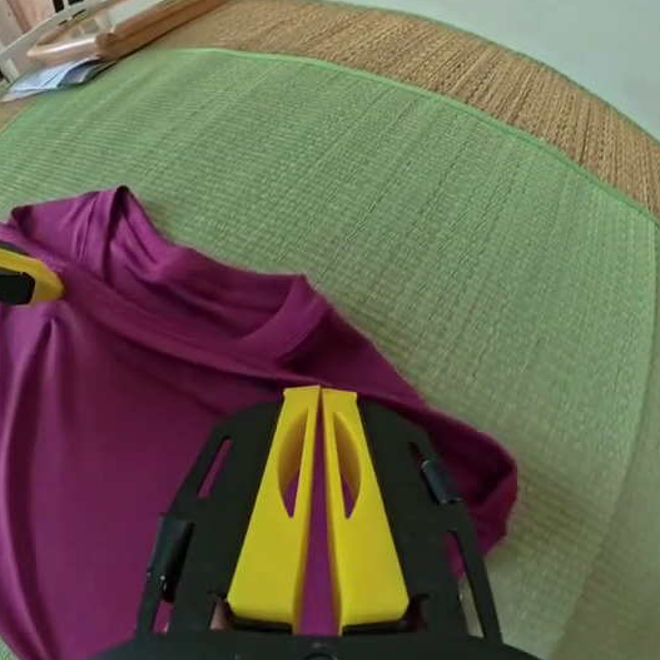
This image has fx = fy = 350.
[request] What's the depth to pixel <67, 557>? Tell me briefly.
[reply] Pixel <67, 557> lies at roughly 174 millimetres from the camera.
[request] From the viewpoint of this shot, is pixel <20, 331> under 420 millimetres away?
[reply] Yes
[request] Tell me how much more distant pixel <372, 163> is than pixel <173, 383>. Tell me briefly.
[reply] Pixel <372, 163> is more remote from the camera than pixel <173, 383> by 106 millimetres.
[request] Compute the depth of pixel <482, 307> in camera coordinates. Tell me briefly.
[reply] Pixel <482, 307> is at a depth of 273 millimetres.
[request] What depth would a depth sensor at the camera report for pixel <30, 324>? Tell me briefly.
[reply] In camera coordinates, pixel <30, 324> has a depth of 252 millimetres.
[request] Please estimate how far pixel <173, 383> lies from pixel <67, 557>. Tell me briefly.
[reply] The segment joining pixel <173, 383> and pixel <67, 557> has a length of 160 millimetres.
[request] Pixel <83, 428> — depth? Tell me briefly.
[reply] From where the picture was taken, pixel <83, 428> is about 217 millimetres away.
